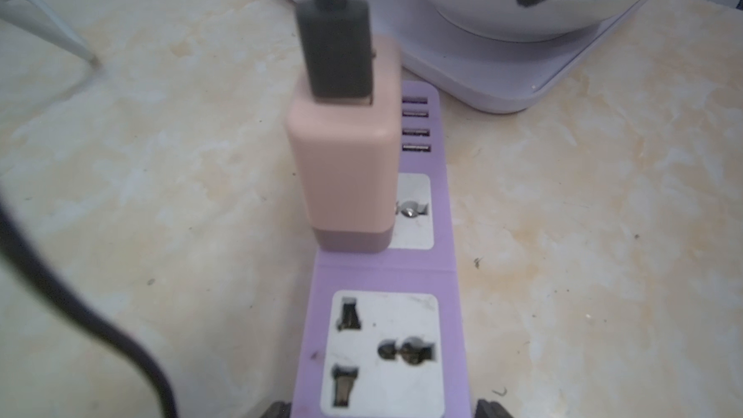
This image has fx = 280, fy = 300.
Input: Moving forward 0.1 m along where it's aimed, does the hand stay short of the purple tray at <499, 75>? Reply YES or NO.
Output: YES.
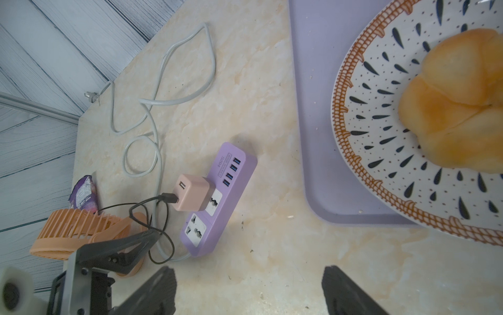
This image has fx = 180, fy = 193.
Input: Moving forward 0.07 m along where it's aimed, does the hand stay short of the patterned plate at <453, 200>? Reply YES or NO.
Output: NO.
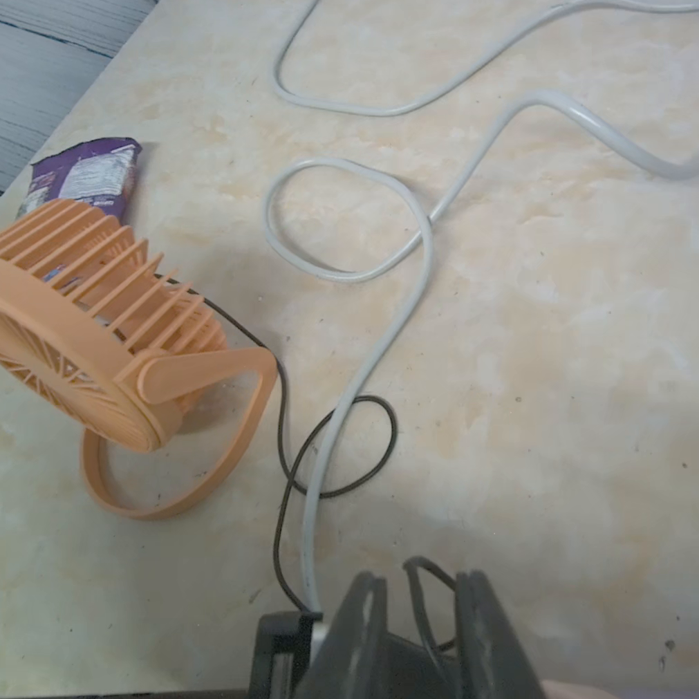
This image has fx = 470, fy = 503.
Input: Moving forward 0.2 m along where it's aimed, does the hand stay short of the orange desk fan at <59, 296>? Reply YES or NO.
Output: NO.
